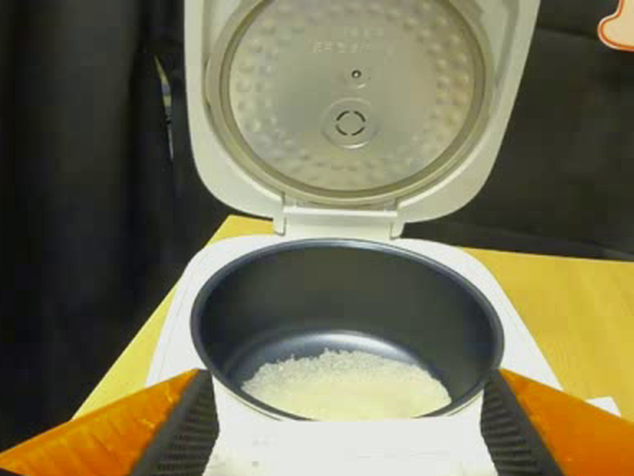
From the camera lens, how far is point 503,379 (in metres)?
0.139

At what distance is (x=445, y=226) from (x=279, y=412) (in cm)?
59.2

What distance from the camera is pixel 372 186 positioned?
384mm

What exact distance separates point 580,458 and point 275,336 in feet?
1.076

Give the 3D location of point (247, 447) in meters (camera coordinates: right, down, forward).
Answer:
(-0.030, 0.099, 0.202)

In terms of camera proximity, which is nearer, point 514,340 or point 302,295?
point 514,340

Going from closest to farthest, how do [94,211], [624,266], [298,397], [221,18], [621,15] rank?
[221,18]
[298,397]
[621,15]
[624,266]
[94,211]

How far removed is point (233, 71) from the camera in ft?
1.068

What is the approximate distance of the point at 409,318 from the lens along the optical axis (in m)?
0.404

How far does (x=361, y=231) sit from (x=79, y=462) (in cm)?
32.4

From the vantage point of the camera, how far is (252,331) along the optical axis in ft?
1.286

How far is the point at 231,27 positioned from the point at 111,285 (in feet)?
2.070

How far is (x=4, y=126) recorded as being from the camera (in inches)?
22.05

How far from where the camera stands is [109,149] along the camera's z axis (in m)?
0.707

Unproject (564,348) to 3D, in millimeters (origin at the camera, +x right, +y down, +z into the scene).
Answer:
(253, 140, 500)

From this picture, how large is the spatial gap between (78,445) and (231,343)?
26.7 centimetres

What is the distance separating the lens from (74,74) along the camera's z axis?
62.0 centimetres

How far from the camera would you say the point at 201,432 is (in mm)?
137

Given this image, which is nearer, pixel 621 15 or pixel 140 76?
pixel 621 15

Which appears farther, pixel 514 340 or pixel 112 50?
pixel 112 50

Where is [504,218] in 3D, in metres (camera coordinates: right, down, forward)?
(0.283, -0.028, 0.761)

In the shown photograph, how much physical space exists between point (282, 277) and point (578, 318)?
0.364 metres

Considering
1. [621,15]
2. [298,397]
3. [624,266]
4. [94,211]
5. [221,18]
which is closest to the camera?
[221,18]
